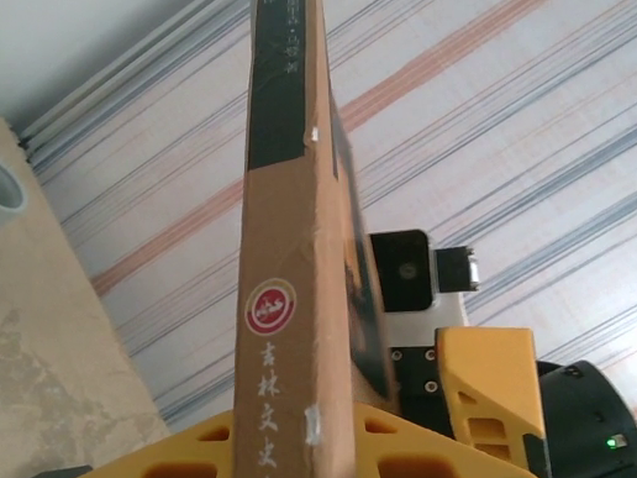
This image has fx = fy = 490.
Prompt: Which is farther out, point (295, 62) or point (219, 94)?
Response: point (219, 94)

Prompt: Please tell me the depth of point (164, 405) as seen from the camera. I need it in cm.
Response: 69.2 cm

Prompt: Guess how far point (448, 378) is from the lens. I need it in cm.
Response: 13.1 cm

